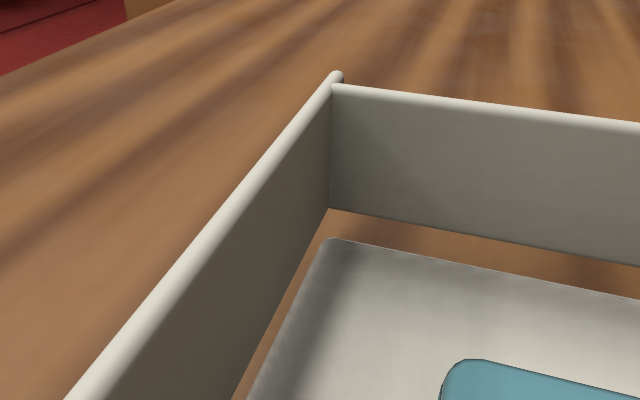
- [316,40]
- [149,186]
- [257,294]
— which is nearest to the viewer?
[257,294]

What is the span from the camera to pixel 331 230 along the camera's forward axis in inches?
6.04

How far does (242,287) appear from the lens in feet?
0.27

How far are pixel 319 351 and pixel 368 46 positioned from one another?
0.23 metres

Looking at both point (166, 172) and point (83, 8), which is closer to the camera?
point (166, 172)

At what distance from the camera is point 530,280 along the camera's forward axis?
125 mm

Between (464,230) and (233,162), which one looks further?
(233,162)

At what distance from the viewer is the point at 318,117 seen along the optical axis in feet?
0.35

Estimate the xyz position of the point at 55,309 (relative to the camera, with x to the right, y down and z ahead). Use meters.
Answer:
(-0.066, 0.027, 0.125)

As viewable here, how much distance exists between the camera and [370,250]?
0.13 meters

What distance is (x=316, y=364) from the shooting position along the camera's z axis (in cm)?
10.4

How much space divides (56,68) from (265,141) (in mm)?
139

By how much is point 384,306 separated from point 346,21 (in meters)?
0.27

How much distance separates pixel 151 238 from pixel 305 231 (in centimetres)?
5.8

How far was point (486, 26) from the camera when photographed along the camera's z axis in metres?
0.34

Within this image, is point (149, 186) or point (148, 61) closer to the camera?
point (149, 186)

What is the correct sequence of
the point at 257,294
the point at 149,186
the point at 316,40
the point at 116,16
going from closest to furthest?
the point at 257,294 < the point at 149,186 < the point at 316,40 < the point at 116,16

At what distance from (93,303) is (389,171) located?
8.1 cm

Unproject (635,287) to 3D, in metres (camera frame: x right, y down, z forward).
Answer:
(0.085, 0.024, 0.135)

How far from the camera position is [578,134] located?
0.10 m

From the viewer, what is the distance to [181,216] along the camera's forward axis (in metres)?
0.16

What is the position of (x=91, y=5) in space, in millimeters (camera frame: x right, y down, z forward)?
(-1540, -1311, 3388)

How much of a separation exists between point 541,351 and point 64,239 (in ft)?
0.43
